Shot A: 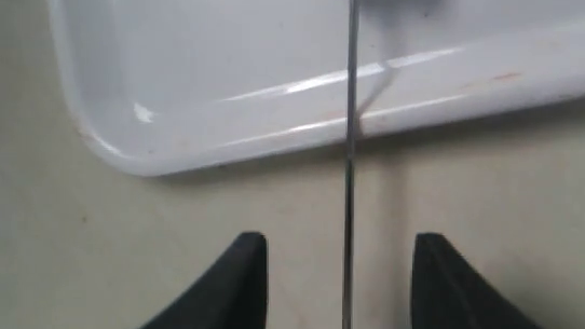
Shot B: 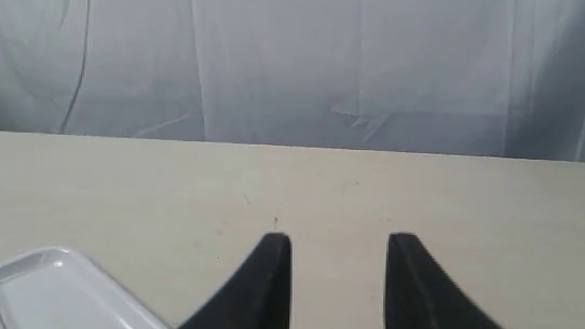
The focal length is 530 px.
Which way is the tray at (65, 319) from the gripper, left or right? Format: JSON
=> {"result": "left"}
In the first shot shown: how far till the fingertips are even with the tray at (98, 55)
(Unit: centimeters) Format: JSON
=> {"result_cm": 7.7}
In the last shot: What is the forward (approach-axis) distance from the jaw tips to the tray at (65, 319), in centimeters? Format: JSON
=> {"result_cm": 23.6}
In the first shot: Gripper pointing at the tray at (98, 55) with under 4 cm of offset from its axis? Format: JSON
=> {"result": false}
